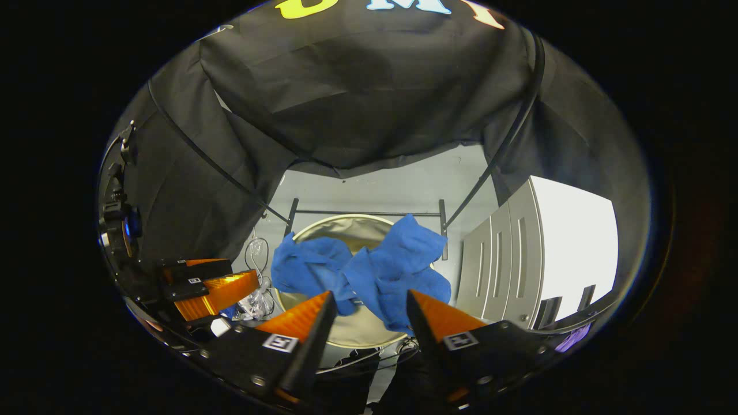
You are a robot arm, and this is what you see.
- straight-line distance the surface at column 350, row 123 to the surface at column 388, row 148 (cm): 25.5
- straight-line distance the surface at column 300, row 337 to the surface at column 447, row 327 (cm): 8.6
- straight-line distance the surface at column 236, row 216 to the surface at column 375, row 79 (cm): 103.2
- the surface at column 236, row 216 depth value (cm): 83.4
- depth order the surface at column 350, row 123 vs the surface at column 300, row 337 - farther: surface at column 350, row 123
